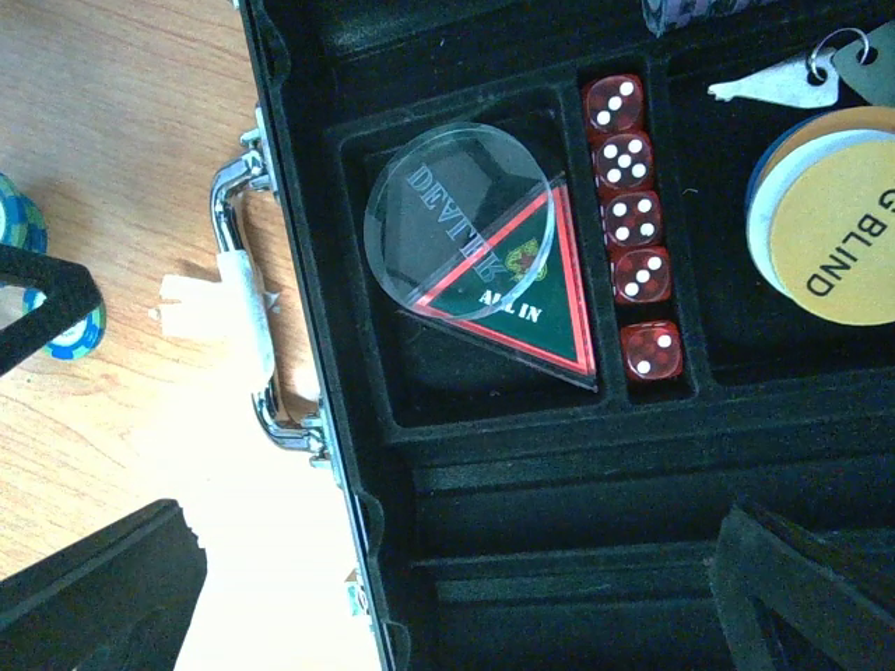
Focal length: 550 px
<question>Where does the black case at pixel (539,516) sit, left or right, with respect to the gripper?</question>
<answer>right</answer>
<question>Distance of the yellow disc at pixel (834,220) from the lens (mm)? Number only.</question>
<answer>141</answer>
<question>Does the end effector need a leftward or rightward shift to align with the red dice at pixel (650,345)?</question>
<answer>right</answer>
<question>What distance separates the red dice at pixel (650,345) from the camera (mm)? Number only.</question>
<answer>161</answer>
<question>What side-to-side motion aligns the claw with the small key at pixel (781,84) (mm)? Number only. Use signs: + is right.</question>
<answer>93</answer>
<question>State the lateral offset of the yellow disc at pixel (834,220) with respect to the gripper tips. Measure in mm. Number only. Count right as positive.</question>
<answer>98</answer>
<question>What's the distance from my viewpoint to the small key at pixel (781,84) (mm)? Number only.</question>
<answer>156</answer>
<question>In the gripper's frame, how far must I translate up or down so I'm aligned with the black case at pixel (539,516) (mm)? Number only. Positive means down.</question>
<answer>65</answer>
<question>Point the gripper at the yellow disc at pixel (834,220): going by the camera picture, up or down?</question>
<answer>up</answer>
